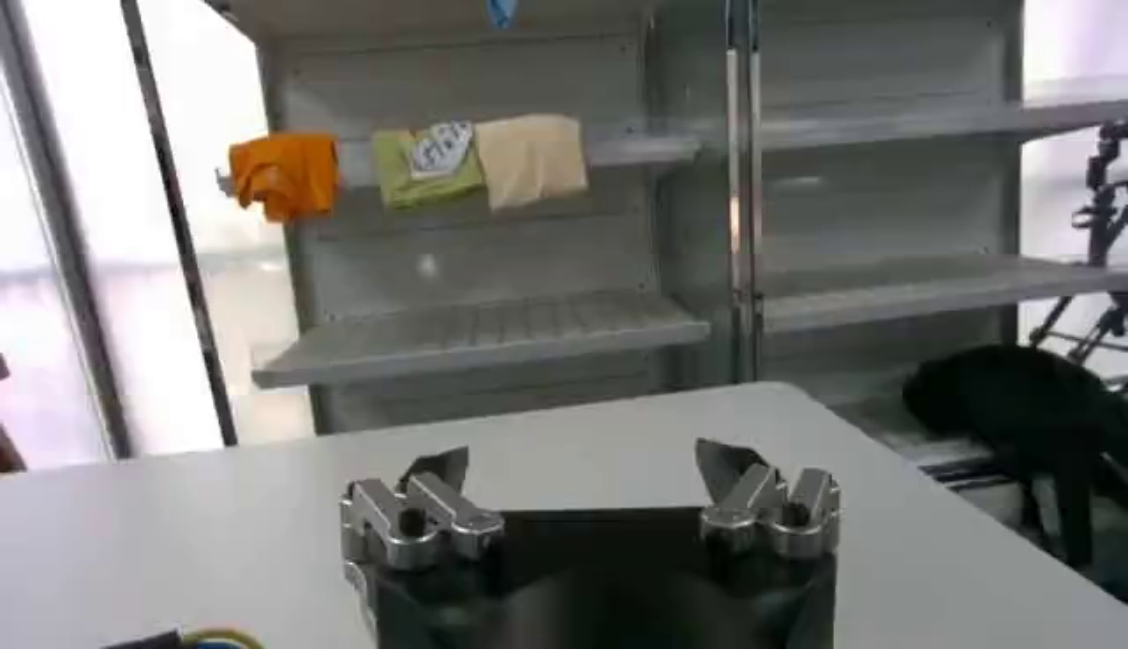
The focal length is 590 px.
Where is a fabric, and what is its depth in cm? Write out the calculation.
Location: (531, 147)
Endpoints: (484, 168), (581, 151)
Size in pixels = sqrt((581 - 484)^2 + (168 - 151)^2) = 98 px
Real size: about 18.4 cm
Depth = focal length * real size / size in pixels = 590 * 18.4 / 98 = 110.8 cm
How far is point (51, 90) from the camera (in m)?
1.541
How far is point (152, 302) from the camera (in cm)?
166.9
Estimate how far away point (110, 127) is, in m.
1.568
